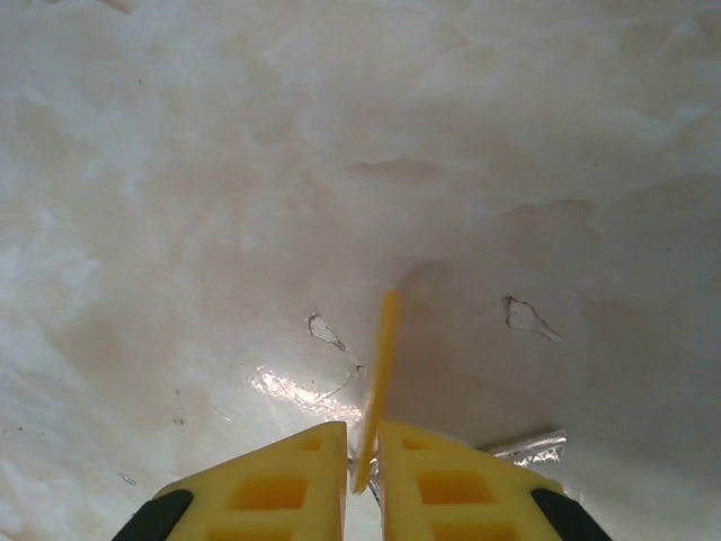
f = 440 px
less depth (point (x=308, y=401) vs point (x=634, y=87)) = point (x=634, y=87)
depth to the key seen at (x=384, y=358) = 0.12 m
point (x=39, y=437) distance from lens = 0.15 m
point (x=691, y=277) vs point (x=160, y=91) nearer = point (x=691, y=277)
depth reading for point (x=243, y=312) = 0.13 m
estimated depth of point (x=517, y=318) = 0.11 m
